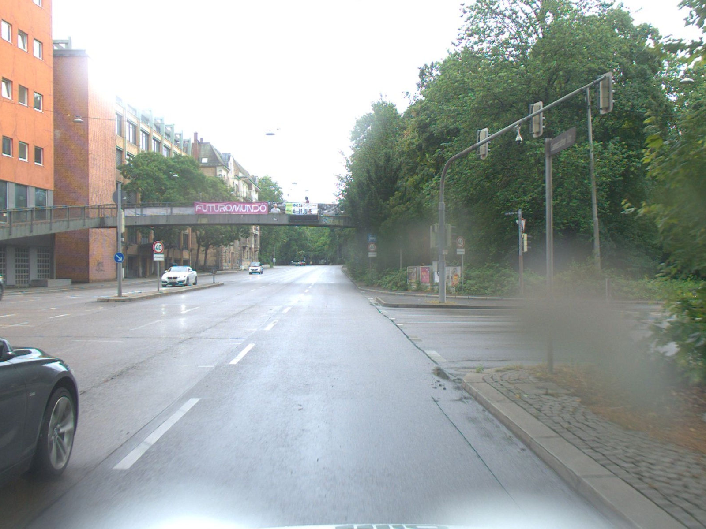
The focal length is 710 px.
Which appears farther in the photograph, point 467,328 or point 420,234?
point 420,234

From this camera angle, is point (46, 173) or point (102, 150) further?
point (102, 150)

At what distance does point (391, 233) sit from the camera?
47042mm

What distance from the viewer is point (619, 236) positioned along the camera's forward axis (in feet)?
147

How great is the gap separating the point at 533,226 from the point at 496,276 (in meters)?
4.89

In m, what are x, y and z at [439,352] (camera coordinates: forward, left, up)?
(13.00, -1.58, -1.52)

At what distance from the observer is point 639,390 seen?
8014 millimetres

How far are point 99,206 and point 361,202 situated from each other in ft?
71.7

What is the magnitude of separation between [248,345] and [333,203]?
47.1 meters

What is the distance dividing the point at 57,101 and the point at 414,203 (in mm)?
33698

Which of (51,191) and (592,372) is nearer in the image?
(592,372)

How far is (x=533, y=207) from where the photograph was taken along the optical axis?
46483mm

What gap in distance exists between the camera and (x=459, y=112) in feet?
135

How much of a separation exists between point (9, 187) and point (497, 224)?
34497 millimetres

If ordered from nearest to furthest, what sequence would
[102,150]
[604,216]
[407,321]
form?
[407,321], [604,216], [102,150]

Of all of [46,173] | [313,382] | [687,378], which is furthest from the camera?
[46,173]

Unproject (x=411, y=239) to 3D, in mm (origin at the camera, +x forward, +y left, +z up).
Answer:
(47545, -3916, 1622)

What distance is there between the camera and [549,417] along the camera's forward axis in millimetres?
6796

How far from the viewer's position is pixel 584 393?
26.3 feet

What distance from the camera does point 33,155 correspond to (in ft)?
178

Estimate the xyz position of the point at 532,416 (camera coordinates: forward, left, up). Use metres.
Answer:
(6.98, -1.76, -1.42)

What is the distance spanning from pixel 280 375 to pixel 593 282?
29.7m

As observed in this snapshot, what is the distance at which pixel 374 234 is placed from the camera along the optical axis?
4936 centimetres
